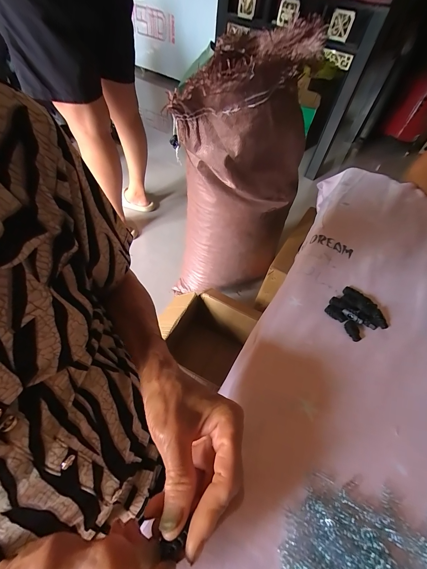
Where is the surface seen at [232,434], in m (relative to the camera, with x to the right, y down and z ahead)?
(0.014, 0.111, 0.182)

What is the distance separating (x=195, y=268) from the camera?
0.881 metres

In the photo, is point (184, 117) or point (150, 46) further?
point (150, 46)

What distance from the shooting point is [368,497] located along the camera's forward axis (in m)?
0.229

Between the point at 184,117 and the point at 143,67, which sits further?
the point at 143,67

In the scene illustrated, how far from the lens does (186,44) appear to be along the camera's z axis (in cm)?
157.0

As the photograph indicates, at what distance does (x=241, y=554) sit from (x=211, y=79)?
0.587 m

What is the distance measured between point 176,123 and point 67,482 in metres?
0.561

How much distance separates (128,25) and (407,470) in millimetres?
1108

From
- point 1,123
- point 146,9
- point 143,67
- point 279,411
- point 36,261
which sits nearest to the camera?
point 1,123

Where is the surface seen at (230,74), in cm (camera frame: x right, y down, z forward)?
(2.6, -32.6, 37.8)

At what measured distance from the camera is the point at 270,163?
2.026 feet

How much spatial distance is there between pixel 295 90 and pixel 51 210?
0.543m

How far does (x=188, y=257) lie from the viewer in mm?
888

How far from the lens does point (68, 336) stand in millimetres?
238

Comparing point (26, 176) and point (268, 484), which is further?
point (268, 484)

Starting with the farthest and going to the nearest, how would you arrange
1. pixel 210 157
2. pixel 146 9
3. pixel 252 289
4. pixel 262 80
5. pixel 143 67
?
pixel 143 67 → pixel 146 9 → pixel 252 289 → pixel 210 157 → pixel 262 80

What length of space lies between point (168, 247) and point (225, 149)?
0.676m

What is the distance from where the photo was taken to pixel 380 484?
235mm

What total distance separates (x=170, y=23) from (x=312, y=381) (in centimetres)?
224.5

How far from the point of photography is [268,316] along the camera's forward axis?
0.342m

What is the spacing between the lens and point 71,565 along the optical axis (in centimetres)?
13.1

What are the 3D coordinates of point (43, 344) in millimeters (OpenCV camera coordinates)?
(-154, 54, 221)
